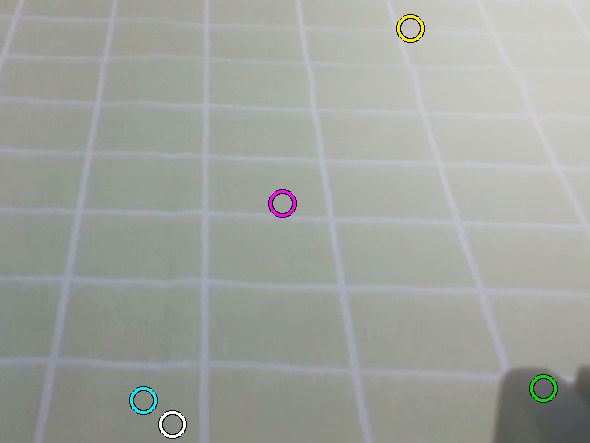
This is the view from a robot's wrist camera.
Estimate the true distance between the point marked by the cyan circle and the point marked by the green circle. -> It comes to 24.0 cm.
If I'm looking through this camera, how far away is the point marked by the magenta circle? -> Depth: 43.3 cm.
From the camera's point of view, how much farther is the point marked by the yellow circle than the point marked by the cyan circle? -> 24.9 cm more distance.
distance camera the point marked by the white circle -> The depth is 32.7 cm.
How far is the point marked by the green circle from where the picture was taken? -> I'd say 11.1 cm.
